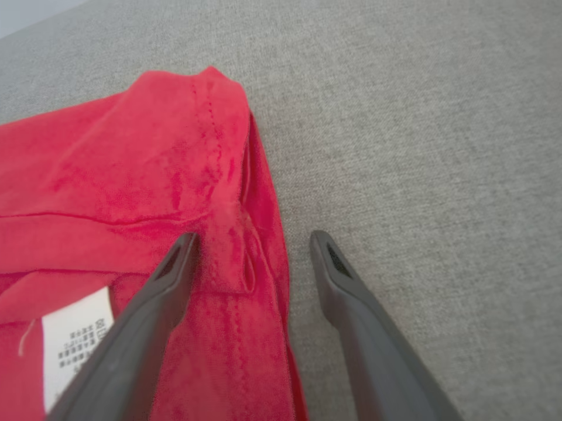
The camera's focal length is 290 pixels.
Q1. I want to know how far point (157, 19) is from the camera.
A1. Approximately 19.4 centimetres.

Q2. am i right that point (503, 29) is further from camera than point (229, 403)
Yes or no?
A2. Yes.

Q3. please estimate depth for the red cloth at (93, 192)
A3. Its depth is about 11.7 centimetres.

